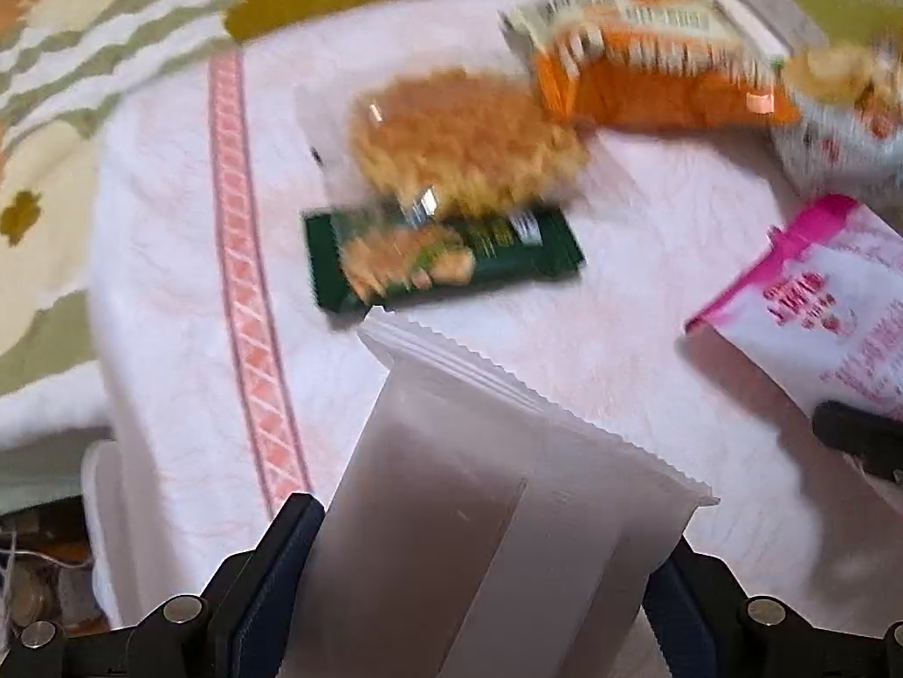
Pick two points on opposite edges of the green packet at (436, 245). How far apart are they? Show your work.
Physical size ≈ 10.0 cm
Opposite edges: (310, 265), (569, 226)
Size in the image = √((569 - 310)² + (265 - 226)²) = 262 px
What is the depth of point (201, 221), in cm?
20.6
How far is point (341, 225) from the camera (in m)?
0.195
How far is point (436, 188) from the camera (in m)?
0.179
